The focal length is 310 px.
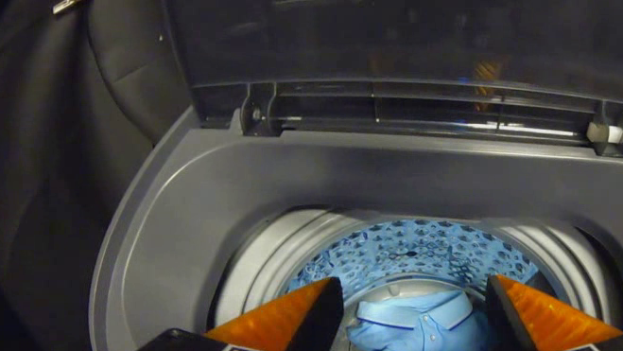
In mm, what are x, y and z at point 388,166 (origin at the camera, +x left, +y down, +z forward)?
(-43, -5, 170)

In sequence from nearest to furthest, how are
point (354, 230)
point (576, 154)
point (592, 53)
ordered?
point (592, 53), point (576, 154), point (354, 230)

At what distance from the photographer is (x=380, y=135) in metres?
0.167

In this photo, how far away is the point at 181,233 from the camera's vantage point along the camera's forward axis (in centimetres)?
18.7

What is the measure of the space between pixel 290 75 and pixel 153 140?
0.695 meters

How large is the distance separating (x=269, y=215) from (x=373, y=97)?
0.123 metres

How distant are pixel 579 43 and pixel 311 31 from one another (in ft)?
0.470

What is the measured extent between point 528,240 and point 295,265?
0.540ft

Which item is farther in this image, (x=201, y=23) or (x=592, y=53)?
(x=201, y=23)

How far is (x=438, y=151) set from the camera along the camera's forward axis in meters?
0.150

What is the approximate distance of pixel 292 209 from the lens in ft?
0.768

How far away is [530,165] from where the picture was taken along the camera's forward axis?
13.4 cm

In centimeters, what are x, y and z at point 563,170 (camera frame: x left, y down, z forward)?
(-13.5, -0.2, 12.8)

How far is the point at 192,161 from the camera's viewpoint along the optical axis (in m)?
0.192

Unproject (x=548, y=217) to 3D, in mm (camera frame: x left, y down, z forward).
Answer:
(-152, 34, 158)

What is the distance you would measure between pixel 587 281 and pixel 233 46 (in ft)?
0.949

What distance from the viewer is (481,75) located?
13.5 centimetres

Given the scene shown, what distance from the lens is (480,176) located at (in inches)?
6.02

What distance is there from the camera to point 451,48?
0.432 ft

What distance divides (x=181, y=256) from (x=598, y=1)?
289 millimetres

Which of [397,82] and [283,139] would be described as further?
[283,139]

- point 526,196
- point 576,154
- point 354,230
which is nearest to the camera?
point 576,154

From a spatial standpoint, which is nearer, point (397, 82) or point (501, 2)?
point (501, 2)
